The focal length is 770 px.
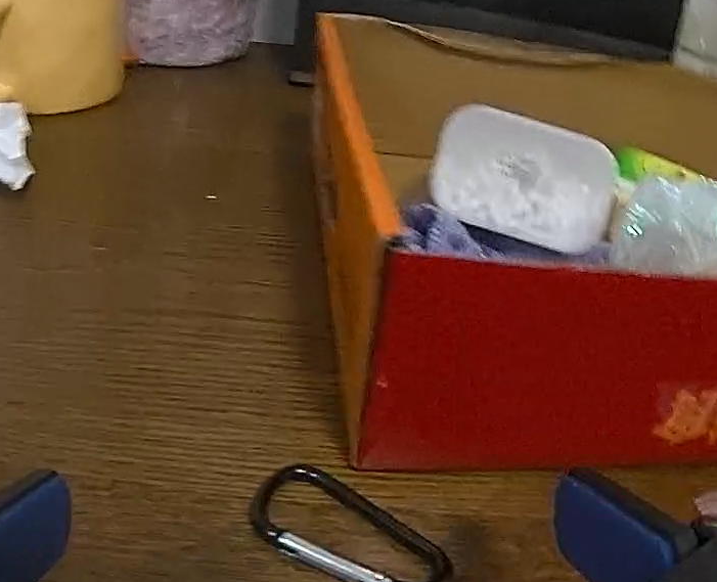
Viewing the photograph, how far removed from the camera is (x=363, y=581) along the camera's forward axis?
0.172 meters

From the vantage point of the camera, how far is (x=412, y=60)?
0.360 metres

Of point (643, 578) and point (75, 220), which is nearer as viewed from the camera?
point (643, 578)

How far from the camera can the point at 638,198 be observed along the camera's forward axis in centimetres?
22.6

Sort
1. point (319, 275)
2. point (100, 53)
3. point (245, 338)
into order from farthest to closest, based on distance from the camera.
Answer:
point (100, 53) > point (319, 275) > point (245, 338)

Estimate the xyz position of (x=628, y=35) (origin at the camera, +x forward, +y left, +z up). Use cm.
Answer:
(46.2, -18.0, 16.7)

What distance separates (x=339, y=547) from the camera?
7.15 inches

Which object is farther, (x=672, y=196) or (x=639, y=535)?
(x=672, y=196)

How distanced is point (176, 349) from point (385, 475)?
8.0 centimetres

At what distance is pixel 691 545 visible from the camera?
3.86 inches

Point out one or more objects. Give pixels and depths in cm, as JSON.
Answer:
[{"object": "table", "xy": [74, 341], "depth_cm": 23.5}]

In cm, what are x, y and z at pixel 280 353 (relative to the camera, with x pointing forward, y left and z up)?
(24.4, 2.5, -2.0)

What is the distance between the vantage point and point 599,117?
1.256 ft

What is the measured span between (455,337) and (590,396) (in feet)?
0.149

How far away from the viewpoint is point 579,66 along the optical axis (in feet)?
1.213

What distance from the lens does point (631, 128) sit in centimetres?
38.8

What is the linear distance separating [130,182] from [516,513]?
22.7 centimetres

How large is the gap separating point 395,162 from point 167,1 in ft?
0.667
